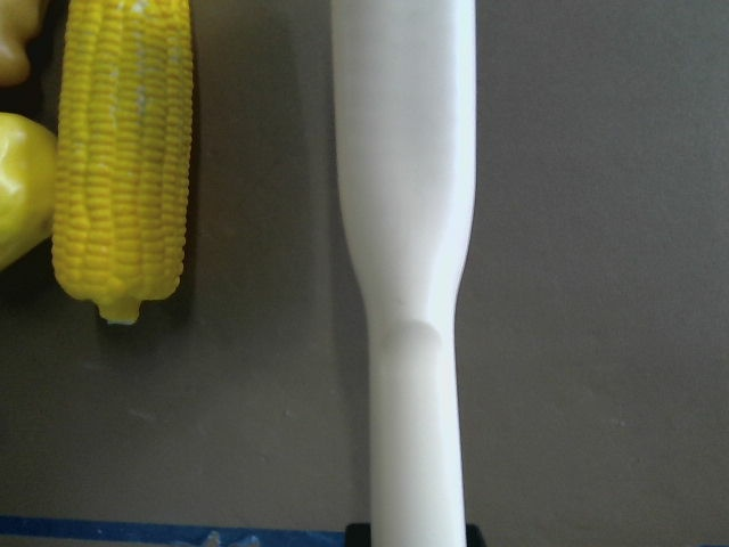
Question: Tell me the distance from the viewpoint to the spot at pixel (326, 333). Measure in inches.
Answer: It's roughly 9.3 inches from the lens.

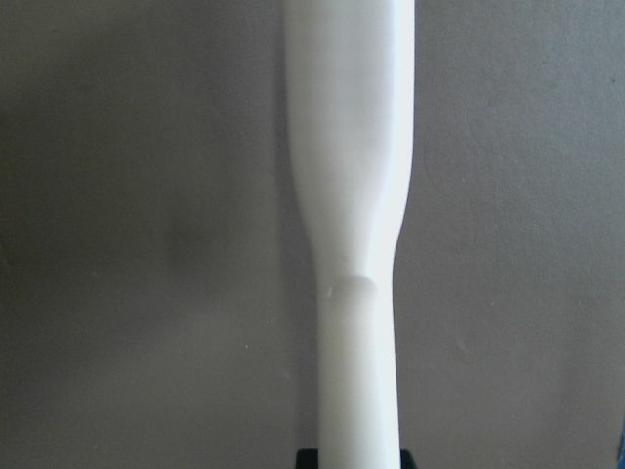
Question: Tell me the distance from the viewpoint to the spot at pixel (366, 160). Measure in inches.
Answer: It's roughly 5.5 inches from the lens.

